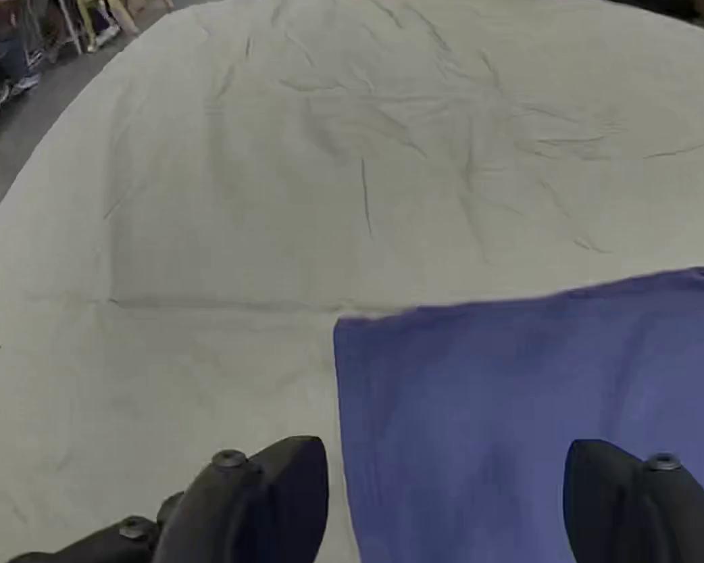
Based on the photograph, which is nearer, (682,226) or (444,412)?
(444,412)

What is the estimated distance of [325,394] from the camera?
0.680 feet

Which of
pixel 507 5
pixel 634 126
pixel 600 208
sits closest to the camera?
pixel 600 208

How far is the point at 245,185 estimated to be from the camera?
30.2 centimetres

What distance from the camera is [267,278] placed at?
0.25 metres

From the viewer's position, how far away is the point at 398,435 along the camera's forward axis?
0.19 m

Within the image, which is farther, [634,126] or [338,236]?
[634,126]

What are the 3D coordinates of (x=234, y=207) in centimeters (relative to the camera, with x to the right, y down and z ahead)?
(-9.3, -5.6, 29.1)

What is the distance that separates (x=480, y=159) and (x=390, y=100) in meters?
0.12

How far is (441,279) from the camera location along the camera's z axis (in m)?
0.23

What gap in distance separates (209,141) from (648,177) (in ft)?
1.34

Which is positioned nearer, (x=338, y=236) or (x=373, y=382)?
(x=373, y=382)

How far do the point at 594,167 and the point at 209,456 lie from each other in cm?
35.4

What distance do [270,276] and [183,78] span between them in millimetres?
360

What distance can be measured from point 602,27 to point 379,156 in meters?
0.51

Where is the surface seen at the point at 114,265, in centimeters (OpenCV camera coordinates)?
(-19.4, -1.1, 28.0)

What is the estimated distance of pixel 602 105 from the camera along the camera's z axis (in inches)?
12.57

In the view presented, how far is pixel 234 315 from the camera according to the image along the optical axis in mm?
241

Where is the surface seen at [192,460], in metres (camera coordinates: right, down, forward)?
(-0.095, 0.099, 0.197)

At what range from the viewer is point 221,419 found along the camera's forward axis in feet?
0.68

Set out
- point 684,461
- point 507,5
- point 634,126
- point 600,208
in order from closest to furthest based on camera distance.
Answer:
point 684,461 → point 600,208 → point 634,126 → point 507,5

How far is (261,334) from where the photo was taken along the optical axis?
23.2 cm

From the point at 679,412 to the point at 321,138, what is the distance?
0.34 m
